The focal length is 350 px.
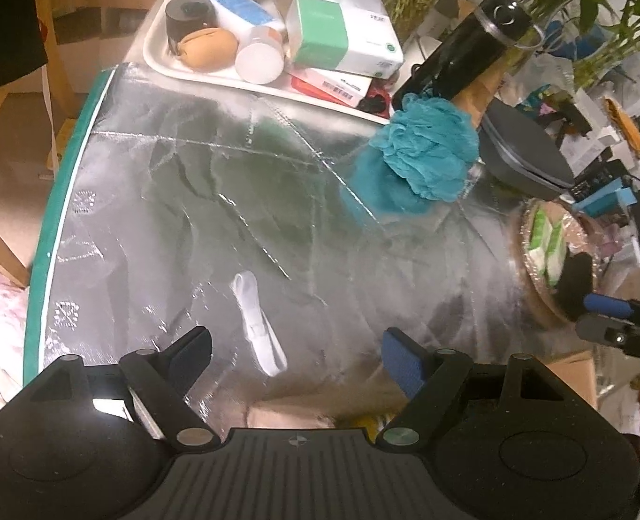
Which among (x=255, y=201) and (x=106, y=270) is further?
(x=255, y=201)

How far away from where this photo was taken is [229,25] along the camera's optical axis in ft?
1.097

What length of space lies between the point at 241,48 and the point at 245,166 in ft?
0.429

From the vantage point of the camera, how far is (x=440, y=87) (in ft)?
1.263

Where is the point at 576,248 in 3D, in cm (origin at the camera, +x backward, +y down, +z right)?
(-50.0, -1.8, 46.4)

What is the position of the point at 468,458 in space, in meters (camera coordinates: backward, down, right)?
(-0.053, 0.037, 0.028)

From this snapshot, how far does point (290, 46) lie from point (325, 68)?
5.0 cm

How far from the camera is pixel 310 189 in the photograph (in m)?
0.353

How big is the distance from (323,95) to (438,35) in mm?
453

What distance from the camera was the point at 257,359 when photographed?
0.279 metres

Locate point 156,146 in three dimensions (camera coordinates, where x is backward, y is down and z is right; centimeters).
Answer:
(-29.6, -11.0, -15.7)

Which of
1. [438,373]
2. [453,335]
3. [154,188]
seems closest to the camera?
[438,373]

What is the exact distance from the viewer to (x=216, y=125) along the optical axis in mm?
330

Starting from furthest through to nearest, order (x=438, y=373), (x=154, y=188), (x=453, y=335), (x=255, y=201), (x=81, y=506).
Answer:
(x=453, y=335)
(x=255, y=201)
(x=154, y=188)
(x=438, y=373)
(x=81, y=506)

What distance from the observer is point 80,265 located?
9.35 inches

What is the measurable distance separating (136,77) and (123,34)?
42.5 cm

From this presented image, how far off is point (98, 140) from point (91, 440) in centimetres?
31.9

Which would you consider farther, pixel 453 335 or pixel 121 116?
pixel 453 335

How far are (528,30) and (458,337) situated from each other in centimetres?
37.2

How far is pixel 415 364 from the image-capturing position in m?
0.108

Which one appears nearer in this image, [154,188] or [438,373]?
[438,373]

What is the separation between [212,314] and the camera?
274mm

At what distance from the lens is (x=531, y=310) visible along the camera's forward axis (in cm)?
46.4
